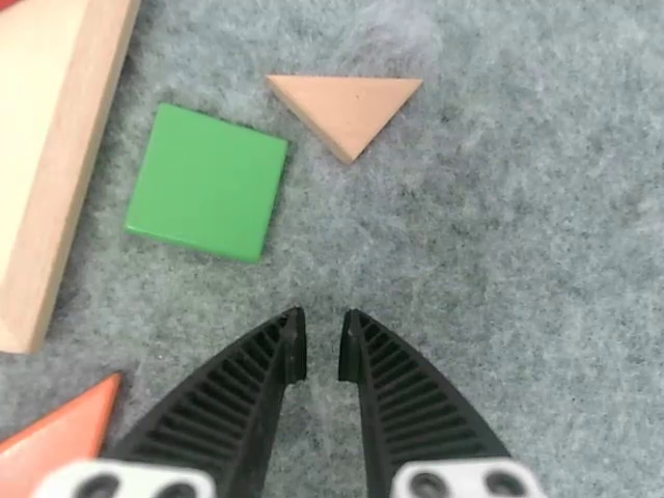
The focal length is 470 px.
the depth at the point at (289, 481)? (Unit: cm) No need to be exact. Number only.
13
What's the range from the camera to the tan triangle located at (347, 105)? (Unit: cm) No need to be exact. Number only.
13
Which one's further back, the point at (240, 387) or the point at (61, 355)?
point at (61, 355)
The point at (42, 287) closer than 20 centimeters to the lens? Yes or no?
Yes
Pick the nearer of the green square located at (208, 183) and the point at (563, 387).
green square located at (208, 183)
